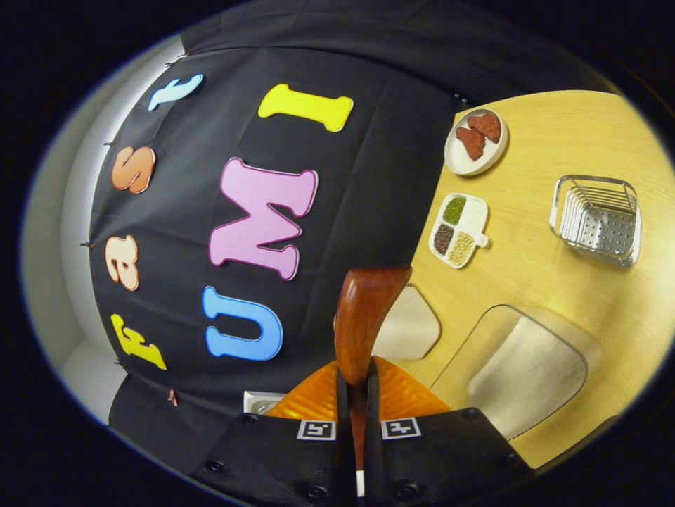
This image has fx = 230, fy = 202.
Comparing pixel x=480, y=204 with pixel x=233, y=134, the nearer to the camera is pixel x=480, y=204.
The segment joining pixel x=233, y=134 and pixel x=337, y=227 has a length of 49.2 centimetres.
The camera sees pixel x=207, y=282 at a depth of 67.0 centimetres.
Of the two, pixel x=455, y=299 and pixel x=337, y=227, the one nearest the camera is pixel x=455, y=299.
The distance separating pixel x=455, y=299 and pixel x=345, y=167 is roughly 50.4 centimetres.
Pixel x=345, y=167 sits 62.8 centimetres from the camera.
